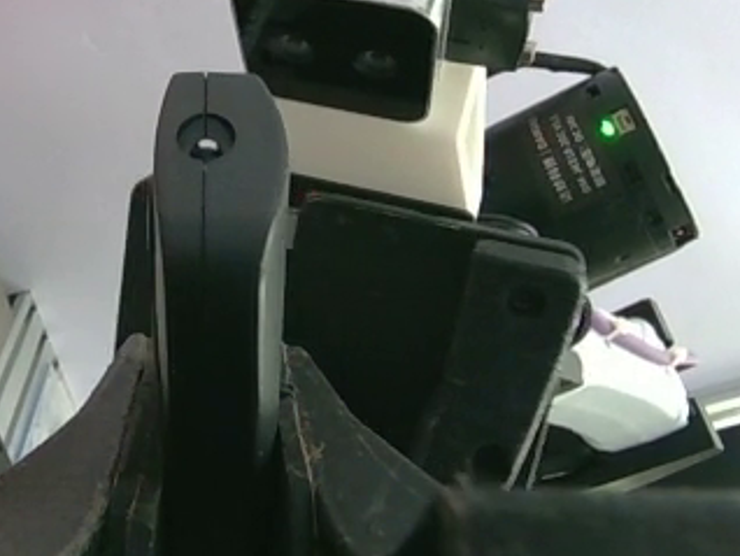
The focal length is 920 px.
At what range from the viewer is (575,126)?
263 millimetres

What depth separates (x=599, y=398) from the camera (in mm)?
418

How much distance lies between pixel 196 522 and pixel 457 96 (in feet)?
0.422

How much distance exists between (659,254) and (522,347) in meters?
0.101

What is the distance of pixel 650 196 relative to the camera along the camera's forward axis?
259mm

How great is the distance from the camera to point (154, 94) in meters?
0.745

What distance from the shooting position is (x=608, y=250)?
26.6 cm

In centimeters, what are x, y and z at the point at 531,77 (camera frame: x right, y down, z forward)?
(13.5, -17.0, 79.5)

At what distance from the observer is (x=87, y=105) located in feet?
2.418

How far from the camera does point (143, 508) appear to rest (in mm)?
79

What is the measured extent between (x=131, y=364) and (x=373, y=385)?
0.086 metres

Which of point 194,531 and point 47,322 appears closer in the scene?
point 194,531

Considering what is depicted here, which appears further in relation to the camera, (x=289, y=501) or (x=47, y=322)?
(x=47, y=322)

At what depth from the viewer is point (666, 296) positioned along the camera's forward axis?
0.907 m

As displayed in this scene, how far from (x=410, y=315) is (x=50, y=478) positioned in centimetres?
12.1

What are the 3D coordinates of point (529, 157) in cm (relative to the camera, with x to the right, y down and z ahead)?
(4.4, -3.4, 26.5)

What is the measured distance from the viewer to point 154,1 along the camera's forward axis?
2.343ft

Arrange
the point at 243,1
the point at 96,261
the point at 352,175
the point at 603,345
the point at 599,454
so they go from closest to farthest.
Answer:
the point at 243,1, the point at 352,175, the point at 603,345, the point at 599,454, the point at 96,261

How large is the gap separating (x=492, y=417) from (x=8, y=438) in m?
0.547

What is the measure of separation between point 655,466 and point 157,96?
480 millimetres

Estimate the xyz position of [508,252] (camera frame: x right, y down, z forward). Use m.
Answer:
(0.027, -0.005, 0.189)

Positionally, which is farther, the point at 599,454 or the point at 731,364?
the point at 731,364

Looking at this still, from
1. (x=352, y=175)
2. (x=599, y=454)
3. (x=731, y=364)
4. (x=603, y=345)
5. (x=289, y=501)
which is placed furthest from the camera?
(x=731, y=364)
